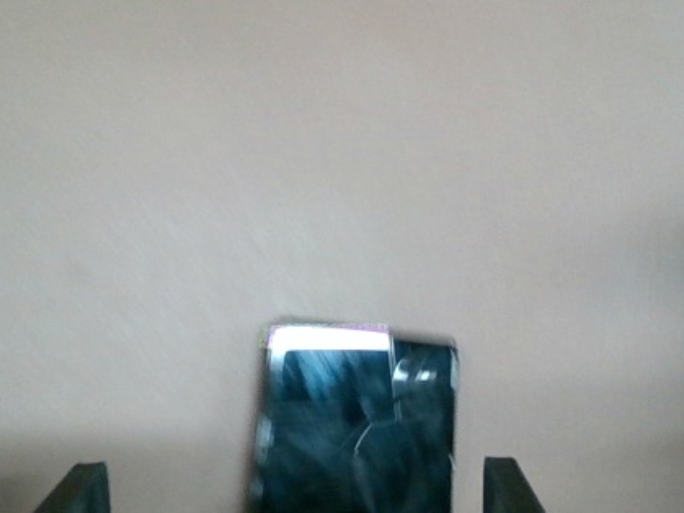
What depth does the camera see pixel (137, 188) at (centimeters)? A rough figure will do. 22 centimeters.
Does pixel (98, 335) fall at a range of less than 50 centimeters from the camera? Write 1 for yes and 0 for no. 1
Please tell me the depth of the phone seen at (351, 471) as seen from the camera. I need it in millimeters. 225 millimeters.
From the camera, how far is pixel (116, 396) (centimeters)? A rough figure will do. 21 centimeters.
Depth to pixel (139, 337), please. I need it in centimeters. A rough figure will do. 21 centimeters.
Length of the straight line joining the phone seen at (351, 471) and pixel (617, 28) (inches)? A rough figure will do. 10 inches.
